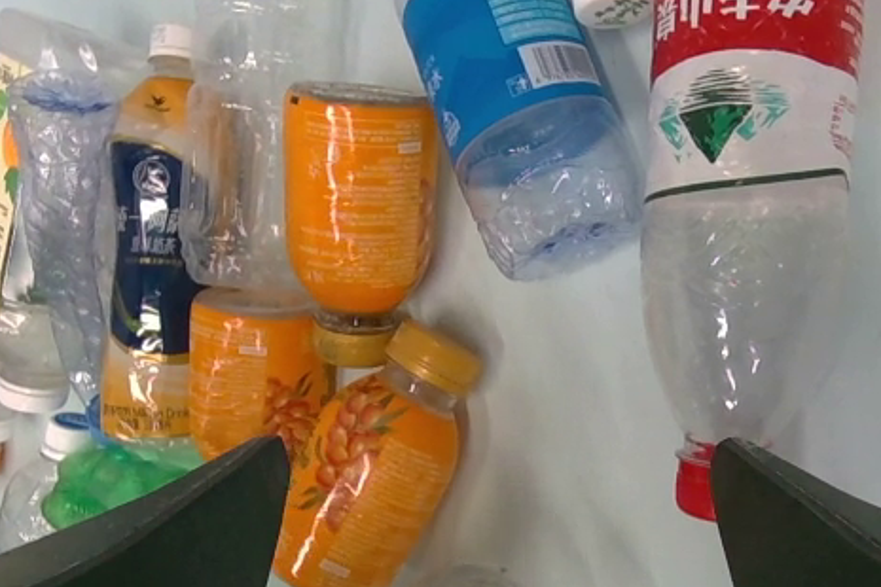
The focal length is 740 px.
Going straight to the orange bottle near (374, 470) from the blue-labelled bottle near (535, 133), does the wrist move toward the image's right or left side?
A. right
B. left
B
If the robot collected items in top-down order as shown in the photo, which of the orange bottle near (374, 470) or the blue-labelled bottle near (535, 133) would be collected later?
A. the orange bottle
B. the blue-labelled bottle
A
